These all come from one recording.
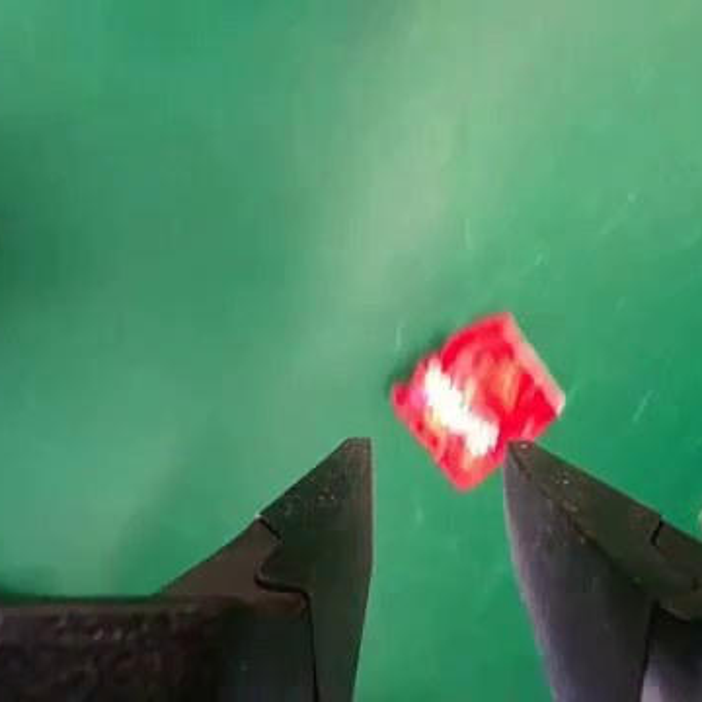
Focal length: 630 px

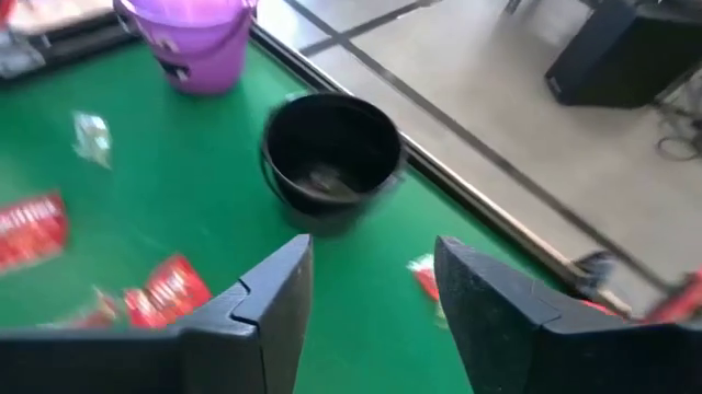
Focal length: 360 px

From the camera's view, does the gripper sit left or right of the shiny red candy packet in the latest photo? right
